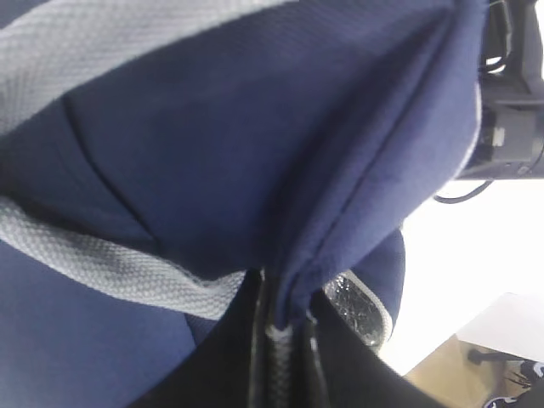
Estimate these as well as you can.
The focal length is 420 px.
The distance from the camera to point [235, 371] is 7.0 centimetres.
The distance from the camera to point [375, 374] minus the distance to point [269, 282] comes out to -3.4 centimetres.
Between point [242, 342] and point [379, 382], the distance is 2.6 centimetres.
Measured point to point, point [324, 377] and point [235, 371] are 1.5 centimetres apart.
